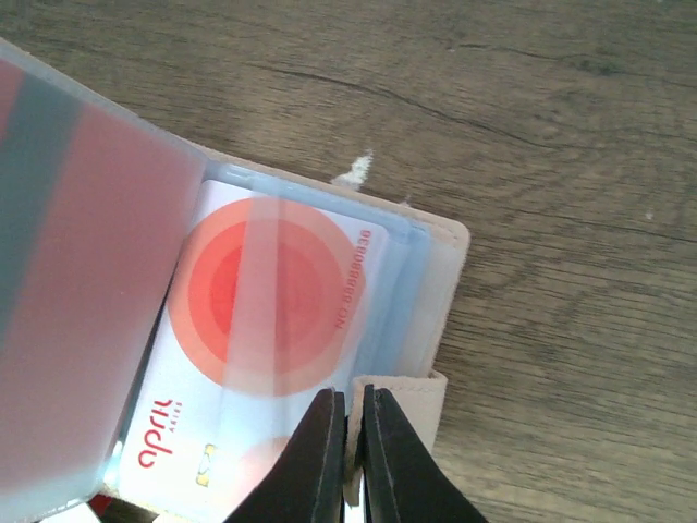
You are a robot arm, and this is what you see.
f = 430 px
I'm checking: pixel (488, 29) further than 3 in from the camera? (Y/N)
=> Y.
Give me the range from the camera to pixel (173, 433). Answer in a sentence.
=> Relative to the camera, pixel (173, 433) sits at a depth of 4.4 in.
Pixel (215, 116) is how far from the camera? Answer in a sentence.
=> The picture puts pixel (215, 116) at a depth of 5.0 in.
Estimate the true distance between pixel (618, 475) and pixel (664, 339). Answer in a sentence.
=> Pixel (664, 339) lies at a distance from pixel (618, 475) of about 1.5 in.
